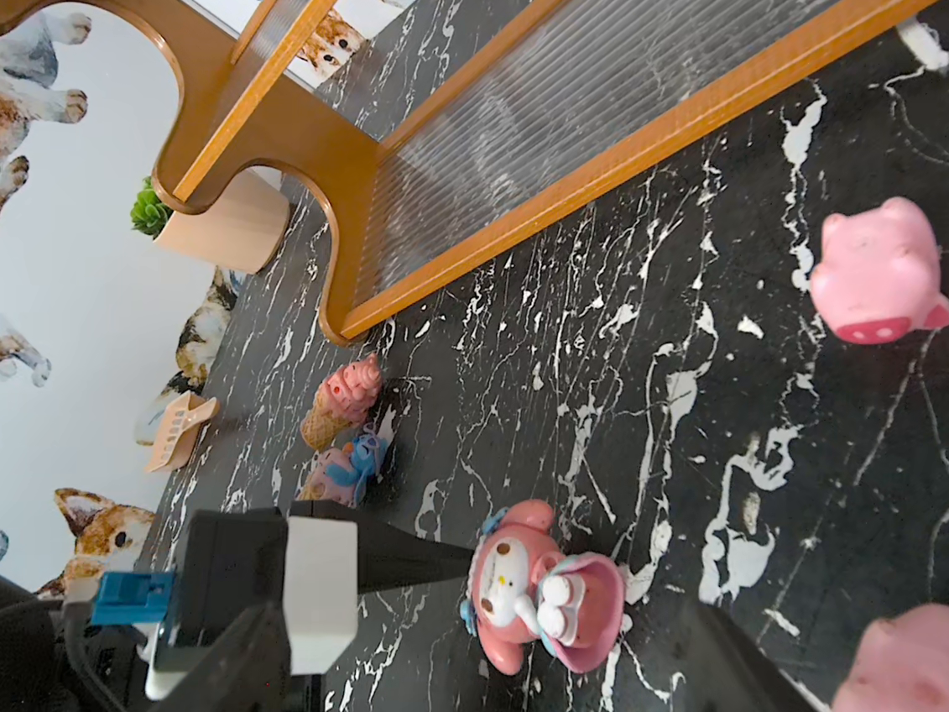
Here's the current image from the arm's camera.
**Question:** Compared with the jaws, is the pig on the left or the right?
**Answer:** right

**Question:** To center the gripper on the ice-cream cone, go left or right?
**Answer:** left

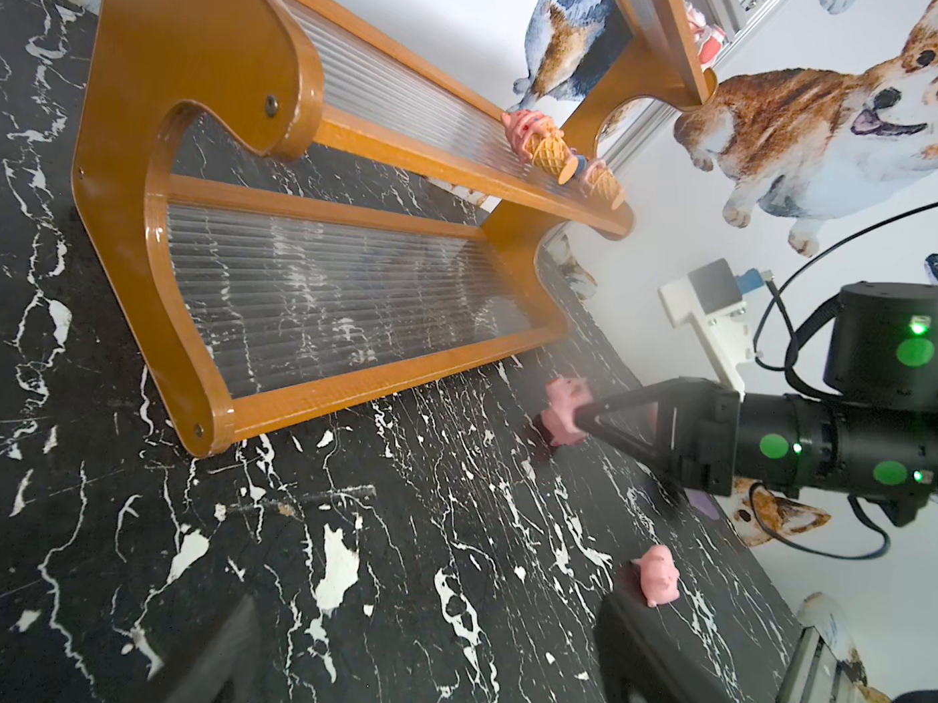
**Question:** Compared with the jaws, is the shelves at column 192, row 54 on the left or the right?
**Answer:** left

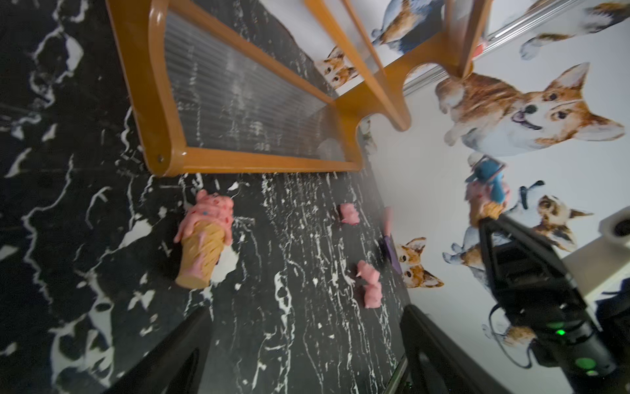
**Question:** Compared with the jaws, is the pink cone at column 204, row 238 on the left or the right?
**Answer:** left

